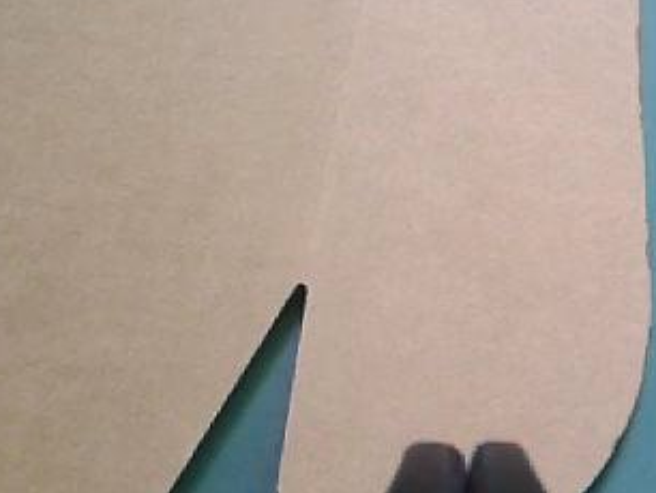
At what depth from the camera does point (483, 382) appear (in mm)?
281

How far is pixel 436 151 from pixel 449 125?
0.041ft

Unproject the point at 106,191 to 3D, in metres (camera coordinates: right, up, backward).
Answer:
(-0.066, 0.016, -0.329)

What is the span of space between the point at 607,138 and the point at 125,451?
175 millimetres

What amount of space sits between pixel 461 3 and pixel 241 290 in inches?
5.67

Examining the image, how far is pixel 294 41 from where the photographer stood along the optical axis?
0.37 m

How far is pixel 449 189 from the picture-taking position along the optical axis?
1.058 ft

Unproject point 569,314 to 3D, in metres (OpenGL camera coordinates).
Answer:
(0.068, -0.019, -0.293)

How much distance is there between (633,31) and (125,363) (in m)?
0.21

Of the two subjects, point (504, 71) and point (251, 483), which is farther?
point (504, 71)

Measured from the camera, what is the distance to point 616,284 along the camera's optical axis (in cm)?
29.8

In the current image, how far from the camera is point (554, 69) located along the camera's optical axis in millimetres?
355

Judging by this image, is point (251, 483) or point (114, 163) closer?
point (251, 483)

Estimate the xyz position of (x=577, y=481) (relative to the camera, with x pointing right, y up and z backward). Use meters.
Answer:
(0.063, -0.059, -0.262)

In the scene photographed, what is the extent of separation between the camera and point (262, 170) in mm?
331

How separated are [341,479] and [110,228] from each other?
0.11 m

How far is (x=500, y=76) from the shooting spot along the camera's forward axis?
0.35 m

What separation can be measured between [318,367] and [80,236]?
8.4 centimetres

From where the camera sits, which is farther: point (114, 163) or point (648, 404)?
point (114, 163)

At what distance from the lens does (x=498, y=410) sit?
0.28m

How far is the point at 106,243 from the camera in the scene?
31.7cm
